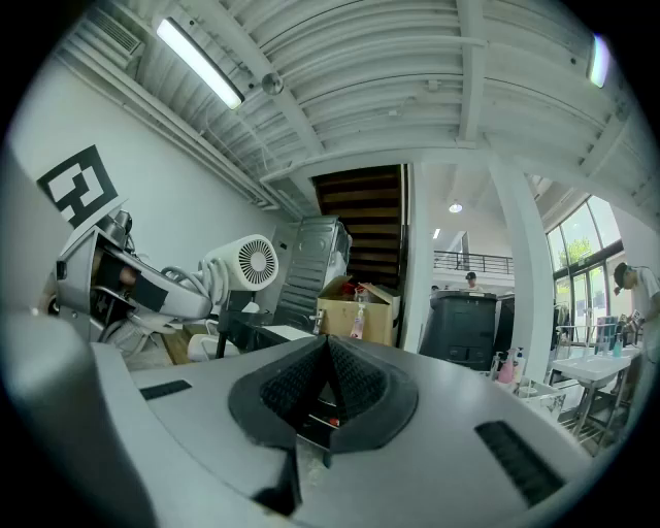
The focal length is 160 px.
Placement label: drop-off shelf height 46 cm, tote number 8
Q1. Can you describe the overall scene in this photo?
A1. A fisheye view shows a bright indoor space with white walls and a white ribbed ceiling with exposed beams. Machinery with a black-and-white square marker stands on the left, an open cardboard box sits in the middle, and a large dark bin is to its right. Farther right there are tall windows and a person wearing a cap.

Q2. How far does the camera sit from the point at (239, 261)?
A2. ~0.16m

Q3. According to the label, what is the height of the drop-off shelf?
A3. The drop-off shelf height is 46 cm.

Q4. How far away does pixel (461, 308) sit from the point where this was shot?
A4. ~0.97m

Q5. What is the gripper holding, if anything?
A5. Nothing that can be seen.

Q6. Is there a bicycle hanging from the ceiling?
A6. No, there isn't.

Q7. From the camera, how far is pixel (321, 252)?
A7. ~1.59m

